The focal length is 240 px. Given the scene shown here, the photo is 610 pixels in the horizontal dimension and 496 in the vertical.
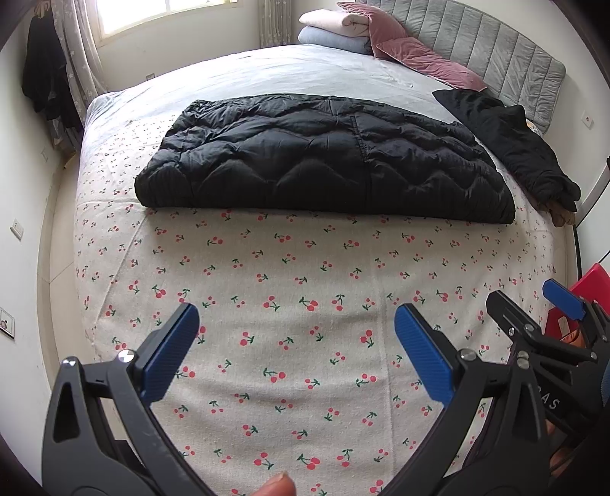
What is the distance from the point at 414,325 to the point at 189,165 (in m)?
0.298

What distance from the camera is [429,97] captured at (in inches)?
27.50

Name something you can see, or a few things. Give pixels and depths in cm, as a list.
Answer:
- cherry-print sheet (305, 275): 25.6 cm

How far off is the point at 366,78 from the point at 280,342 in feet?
3.228

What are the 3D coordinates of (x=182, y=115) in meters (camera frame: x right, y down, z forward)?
(-0.219, -0.242, 0.362)

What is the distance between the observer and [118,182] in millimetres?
339

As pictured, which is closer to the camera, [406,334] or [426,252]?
[406,334]

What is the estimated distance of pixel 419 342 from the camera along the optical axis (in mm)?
92

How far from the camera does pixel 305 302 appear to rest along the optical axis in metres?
0.235

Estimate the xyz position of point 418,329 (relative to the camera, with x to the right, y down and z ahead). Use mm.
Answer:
(58, 41, 94)

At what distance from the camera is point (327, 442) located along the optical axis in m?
0.149

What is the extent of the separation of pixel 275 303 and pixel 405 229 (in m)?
0.204

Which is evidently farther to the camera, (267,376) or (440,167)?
(440,167)

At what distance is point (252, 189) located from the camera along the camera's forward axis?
277 mm

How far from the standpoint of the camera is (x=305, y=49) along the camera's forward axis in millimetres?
1169

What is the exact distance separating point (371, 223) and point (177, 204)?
0.875 ft

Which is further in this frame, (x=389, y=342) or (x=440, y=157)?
(x=440, y=157)

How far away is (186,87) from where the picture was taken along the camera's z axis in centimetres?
70.6
